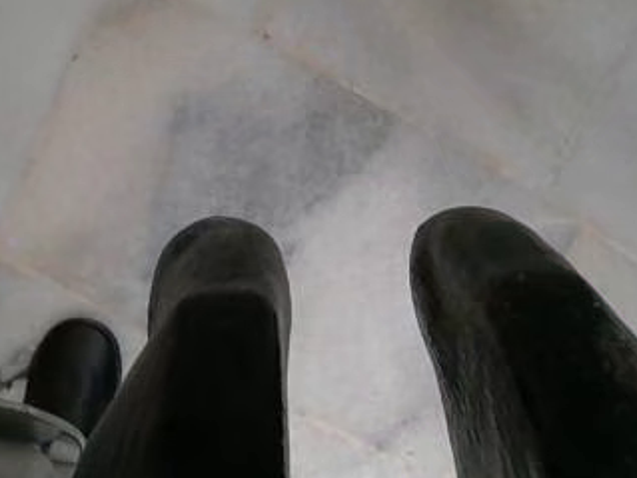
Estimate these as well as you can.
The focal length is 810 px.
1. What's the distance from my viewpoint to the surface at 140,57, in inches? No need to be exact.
Maybe 25 in.
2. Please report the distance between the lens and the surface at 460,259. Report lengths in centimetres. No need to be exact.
The camera is 9 cm from the surface at 460,259.
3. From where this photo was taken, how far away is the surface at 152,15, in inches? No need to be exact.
Depth: 25 in.
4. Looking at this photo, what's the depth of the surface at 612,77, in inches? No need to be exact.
Roughly 27 in.
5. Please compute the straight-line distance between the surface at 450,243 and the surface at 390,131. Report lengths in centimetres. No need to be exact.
~58 cm
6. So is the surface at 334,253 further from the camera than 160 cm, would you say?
No.
